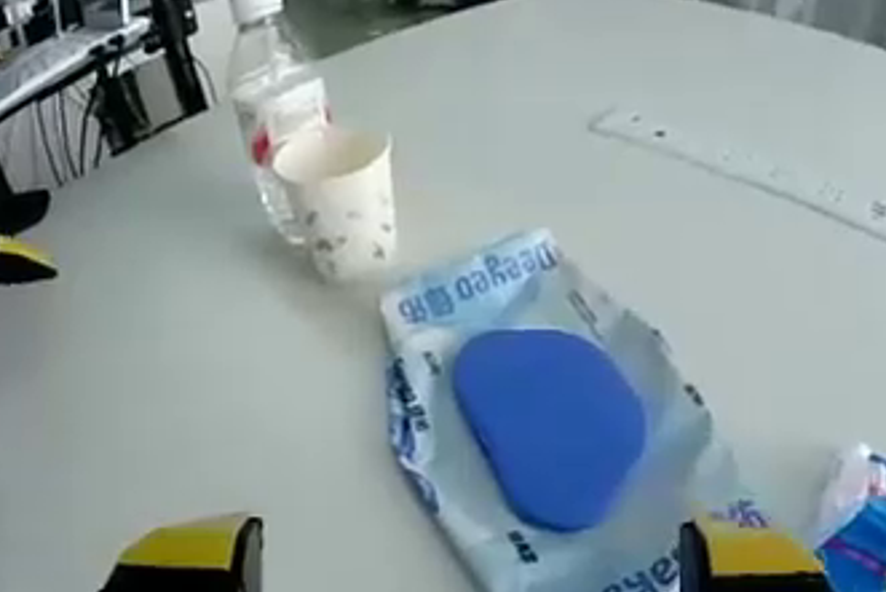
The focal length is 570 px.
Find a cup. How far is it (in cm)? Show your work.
Pixel: (346, 210)
Opposite edges: (292, 206), (391, 199)
Size in the image = √((391 − 292)² + (206 − 199)²) = 99 px
True size ≈ 5.5 cm
Distance from the camera = focal length × true size ÷ size in the image = 570 × 5.5 ÷ 99 = 31.7 cm
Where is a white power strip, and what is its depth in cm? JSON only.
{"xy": [871, 215], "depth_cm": 34.1}
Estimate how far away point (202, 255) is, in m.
0.39
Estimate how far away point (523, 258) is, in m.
0.31
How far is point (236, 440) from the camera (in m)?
0.26
